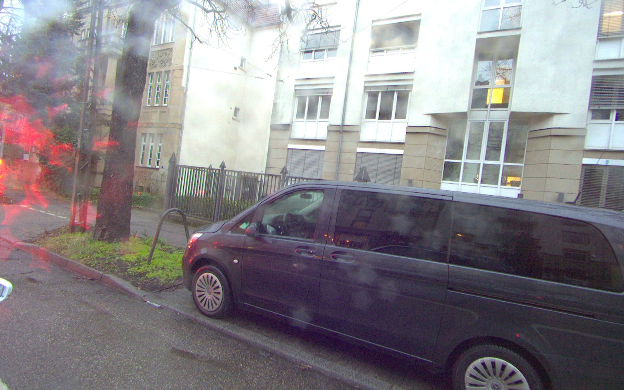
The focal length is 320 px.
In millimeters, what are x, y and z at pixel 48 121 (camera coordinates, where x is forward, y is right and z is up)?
(15775, -13010, 3898)

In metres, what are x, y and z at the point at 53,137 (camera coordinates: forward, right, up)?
(14.37, -11.67, 2.86)

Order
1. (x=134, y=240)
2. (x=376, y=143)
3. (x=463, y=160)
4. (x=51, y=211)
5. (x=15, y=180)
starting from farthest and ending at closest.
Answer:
(x=15, y=180)
(x=376, y=143)
(x=463, y=160)
(x=51, y=211)
(x=134, y=240)

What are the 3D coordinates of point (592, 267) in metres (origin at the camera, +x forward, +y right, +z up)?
(2.45, 2.13, -0.47)

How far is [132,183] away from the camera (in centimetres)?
670

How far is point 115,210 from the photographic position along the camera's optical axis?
645 centimetres

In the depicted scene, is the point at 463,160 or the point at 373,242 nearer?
the point at 373,242

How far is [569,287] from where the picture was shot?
2.42m

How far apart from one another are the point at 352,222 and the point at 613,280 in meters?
2.02

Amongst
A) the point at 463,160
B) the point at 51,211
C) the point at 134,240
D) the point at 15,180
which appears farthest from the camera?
the point at 15,180

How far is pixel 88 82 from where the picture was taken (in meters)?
6.87

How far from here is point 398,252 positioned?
3.03m

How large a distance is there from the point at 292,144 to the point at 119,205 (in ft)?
35.3

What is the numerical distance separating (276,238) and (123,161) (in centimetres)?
457

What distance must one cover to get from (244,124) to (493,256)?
24707mm

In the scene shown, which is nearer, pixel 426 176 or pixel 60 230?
pixel 60 230

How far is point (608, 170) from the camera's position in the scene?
10.8m

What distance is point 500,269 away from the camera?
262 centimetres

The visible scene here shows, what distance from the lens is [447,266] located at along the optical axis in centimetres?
282

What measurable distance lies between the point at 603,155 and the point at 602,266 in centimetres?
1161

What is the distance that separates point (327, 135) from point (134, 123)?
10.3 metres

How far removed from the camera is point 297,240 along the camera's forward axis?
3436 millimetres

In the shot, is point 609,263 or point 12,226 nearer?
point 609,263
